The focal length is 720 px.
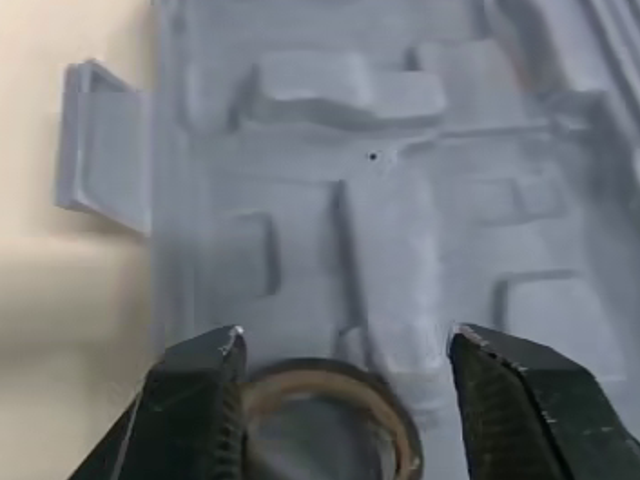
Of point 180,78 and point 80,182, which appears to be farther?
point 180,78

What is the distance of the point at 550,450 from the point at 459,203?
11.4 cm

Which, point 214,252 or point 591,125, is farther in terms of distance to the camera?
point 591,125

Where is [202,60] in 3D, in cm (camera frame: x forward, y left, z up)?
(19.4, 3.2, 4.8)

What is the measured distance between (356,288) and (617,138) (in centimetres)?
8.0

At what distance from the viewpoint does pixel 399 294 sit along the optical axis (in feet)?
0.510

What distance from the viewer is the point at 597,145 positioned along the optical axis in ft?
0.607

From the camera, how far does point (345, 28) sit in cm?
20.7

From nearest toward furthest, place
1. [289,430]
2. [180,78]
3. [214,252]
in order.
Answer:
[289,430] < [214,252] < [180,78]

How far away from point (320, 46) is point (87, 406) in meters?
0.116

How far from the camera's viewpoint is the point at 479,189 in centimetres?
17.7

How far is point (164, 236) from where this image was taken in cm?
15.4

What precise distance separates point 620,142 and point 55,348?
14.5 cm

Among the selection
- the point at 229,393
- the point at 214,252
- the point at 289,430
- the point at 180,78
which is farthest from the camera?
the point at 180,78

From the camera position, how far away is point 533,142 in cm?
18.6

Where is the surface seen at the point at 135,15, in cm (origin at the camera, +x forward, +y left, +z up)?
(21.5, 5.6, 6.7)

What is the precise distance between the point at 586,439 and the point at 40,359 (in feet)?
0.405

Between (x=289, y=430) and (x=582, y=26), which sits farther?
(x=582, y=26)

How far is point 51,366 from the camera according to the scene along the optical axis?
0.152 meters

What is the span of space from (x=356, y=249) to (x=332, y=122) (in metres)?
0.039

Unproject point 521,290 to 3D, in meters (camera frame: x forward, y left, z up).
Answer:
(0.161, -0.045, -0.012)

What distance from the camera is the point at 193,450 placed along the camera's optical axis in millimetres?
66

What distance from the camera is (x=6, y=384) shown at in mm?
149
